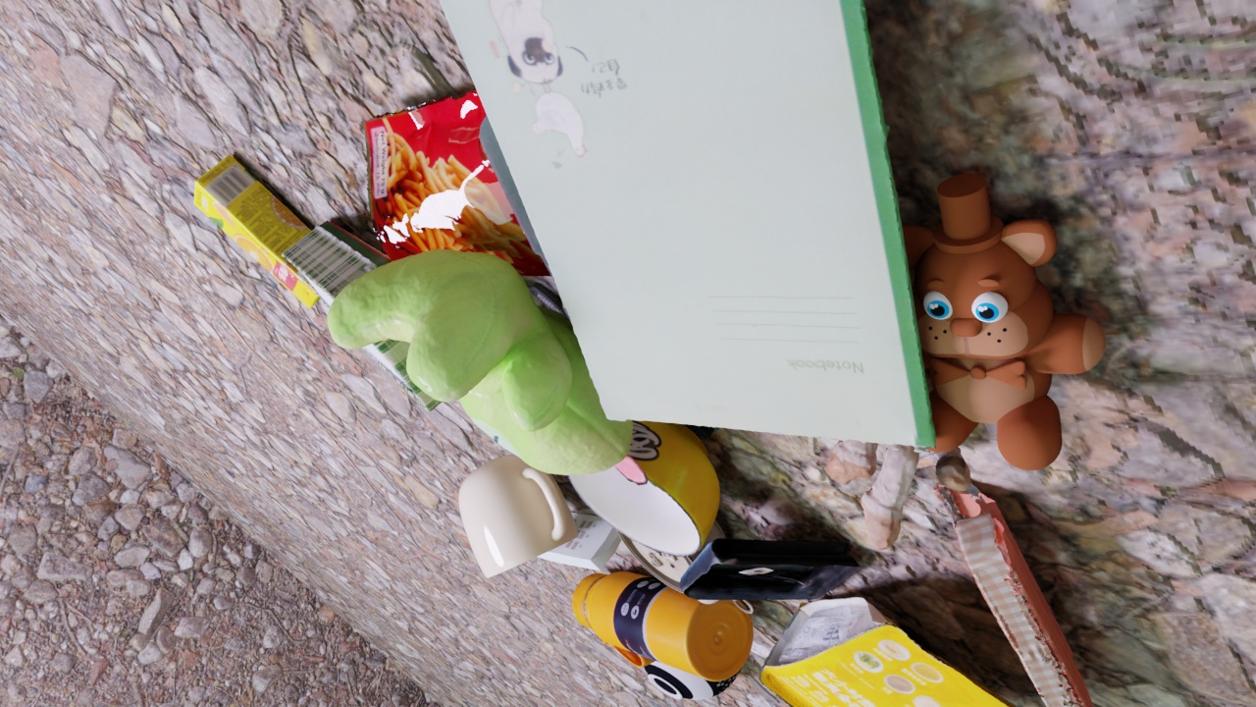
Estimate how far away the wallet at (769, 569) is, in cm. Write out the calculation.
Endpoints: (686, 569), (860, 569)
Actual span ≈ 13.0 cm
Span in pixels = 860 - 686 = 174 px
Focal length ≈ 900 px
Depth = focal length * actual span / span in pixels = 900 * 13.0 / 174 = 67.2 cm
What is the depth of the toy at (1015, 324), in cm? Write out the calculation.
Endpoints: (980, 174), (1025, 469)
Actual span ≈ 13.1 cm
Span in pixels = sqrt((1025 - 980)^2 + (469 - 174)^2) = 298 px
Depth = focal length * actual span / span in pixels = 900 * 13.1 / 298 = 39.6 cm
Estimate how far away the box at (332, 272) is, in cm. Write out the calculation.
Endpoints: (301, 237), (439, 403)
Actual span ≈ 16.5 cm
Span in pixels = sqrt((439 - 301)^2 + (403 - 237)^2) = 216 px
Depth = focal length * actual span / span in pixels = 900 * 16.5 / 216 = 68.8 cm
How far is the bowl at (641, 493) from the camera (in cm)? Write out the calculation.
Endpoints: (631, 423), (716, 522)
Actual span ≈ 9.8 cm
Span in pixels = sqrt((716 - 631)^2 + (522 - 423)^2) = 130 px
Depth = focal length * actual span / span in pixels = 900 * 9.8 / 130 = 67.8 cm
